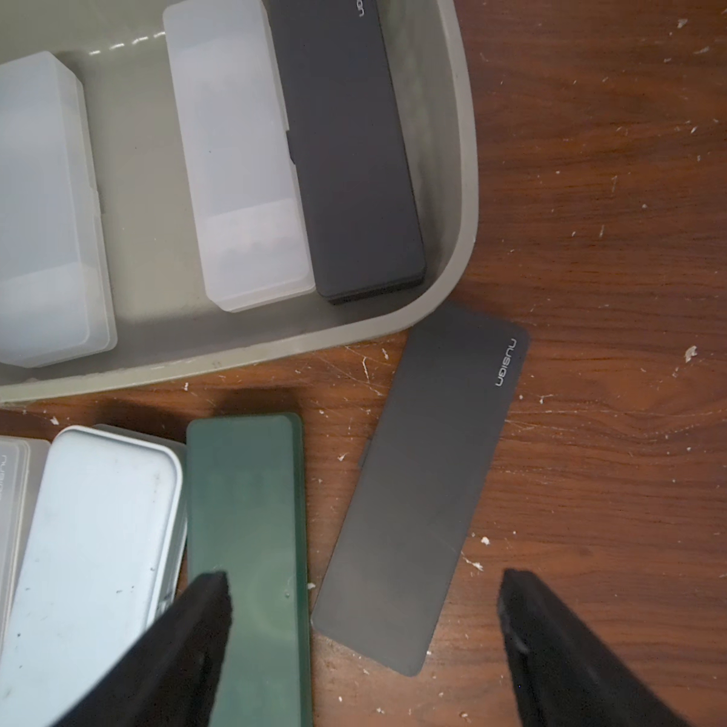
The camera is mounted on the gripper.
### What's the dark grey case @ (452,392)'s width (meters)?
0.068

